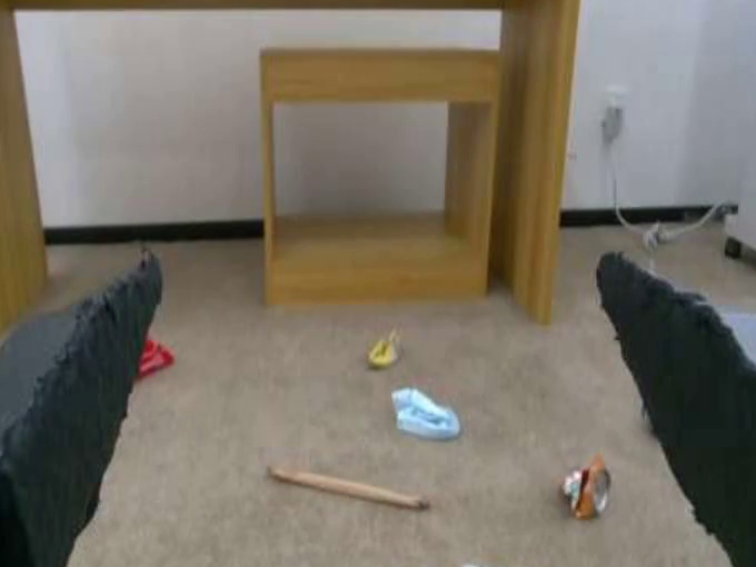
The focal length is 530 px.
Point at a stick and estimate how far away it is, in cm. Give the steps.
Position in the image: (306, 479)
Opposite edges: (267, 470), (428, 505)
Size in the image = √((428 - 267)² + (505 - 470)²) = 165 px
Physical size ≈ 25.9 cm
Depth = focal length · physical size / size in the image = 530 · 25.9 / 165 = 83.2 cm
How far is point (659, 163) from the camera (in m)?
1.911
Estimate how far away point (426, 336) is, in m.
1.255
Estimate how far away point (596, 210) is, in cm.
192.5
